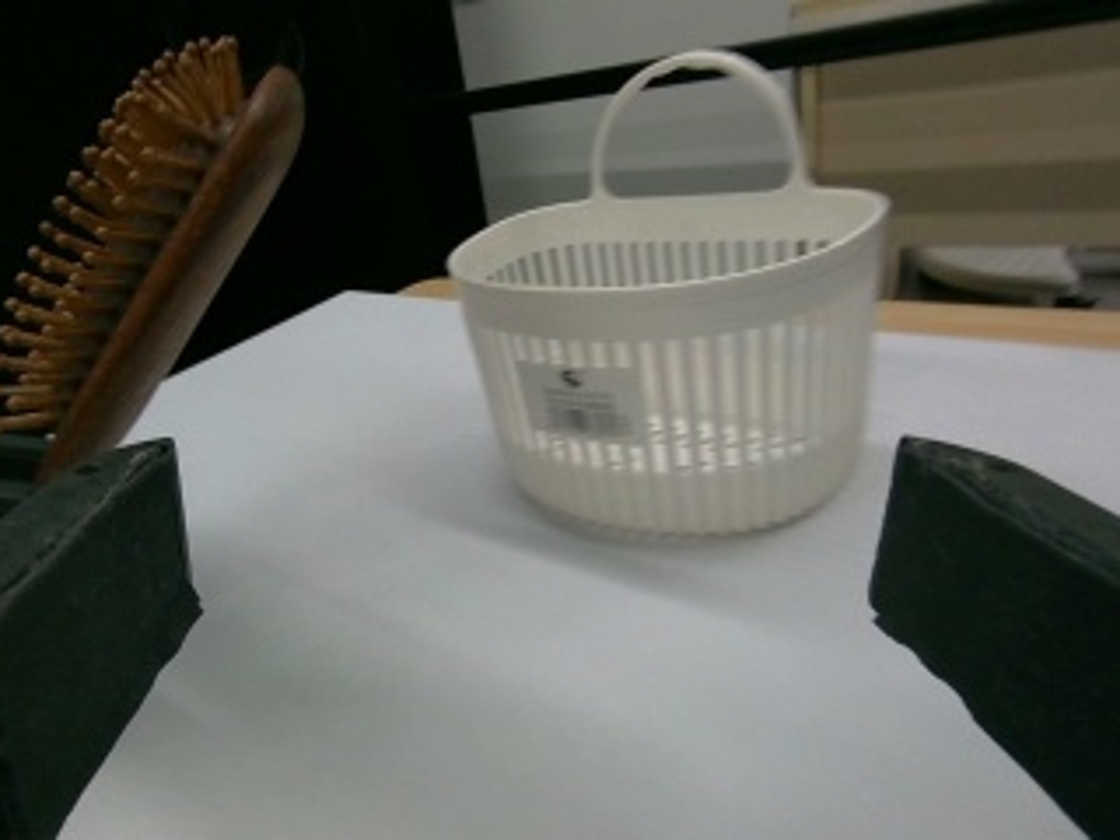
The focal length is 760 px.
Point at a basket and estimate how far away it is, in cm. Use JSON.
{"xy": [677, 351], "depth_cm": 24.0}
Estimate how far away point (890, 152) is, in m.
1.26
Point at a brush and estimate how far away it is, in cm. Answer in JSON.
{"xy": [155, 229], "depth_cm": 19.2}
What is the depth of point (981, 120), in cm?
115.8
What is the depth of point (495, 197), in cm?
179.9
